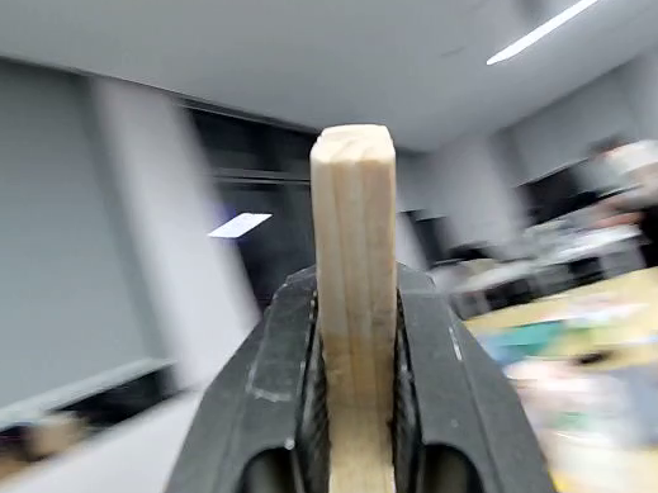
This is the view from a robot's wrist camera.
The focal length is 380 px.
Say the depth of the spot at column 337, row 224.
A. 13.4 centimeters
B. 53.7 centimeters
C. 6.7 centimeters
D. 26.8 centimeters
C. 6.7 centimeters

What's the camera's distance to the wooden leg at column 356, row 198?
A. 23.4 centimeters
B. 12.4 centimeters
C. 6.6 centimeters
C. 6.6 centimeters

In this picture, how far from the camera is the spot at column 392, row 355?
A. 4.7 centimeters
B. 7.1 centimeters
B. 7.1 centimeters

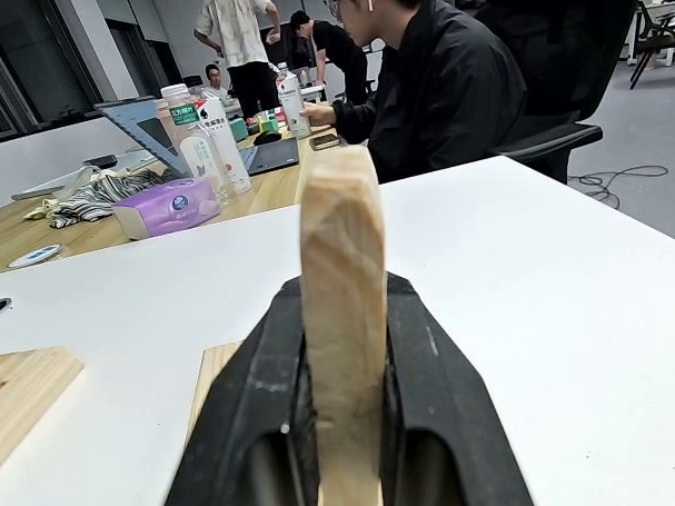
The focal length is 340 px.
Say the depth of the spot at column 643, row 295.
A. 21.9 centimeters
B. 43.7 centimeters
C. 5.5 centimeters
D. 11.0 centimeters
A. 21.9 centimeters

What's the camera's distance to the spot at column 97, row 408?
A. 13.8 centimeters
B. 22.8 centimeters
B. 22.8 centimeters

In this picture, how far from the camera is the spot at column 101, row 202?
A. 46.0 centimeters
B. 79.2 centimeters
B. 79.2 centimeters

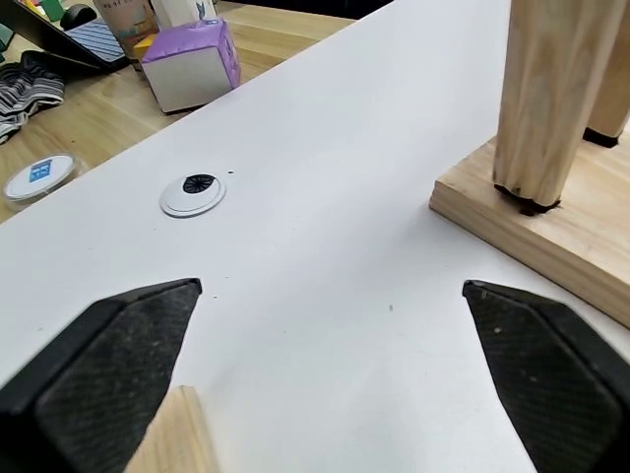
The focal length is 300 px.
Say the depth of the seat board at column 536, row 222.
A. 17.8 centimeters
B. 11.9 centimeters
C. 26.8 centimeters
A. 17.8 centimeters

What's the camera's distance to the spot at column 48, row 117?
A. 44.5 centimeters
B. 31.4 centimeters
A. 44.5 centimeters

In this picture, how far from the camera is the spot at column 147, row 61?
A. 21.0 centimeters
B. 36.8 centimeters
B. 36.8 centimeters

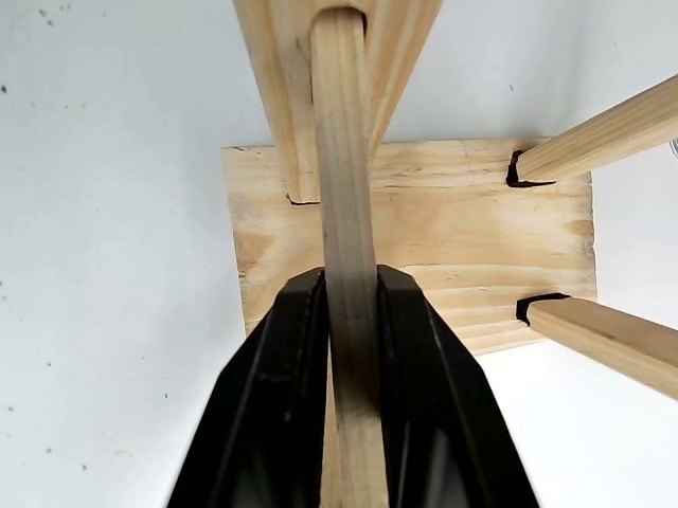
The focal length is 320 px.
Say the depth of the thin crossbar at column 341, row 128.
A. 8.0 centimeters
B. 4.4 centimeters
A. 8.0 centimeters

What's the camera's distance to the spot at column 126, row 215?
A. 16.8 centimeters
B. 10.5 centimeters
A. 16.8 centimeters

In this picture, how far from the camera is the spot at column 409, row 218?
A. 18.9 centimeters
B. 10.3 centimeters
A. 18.9 centimeters

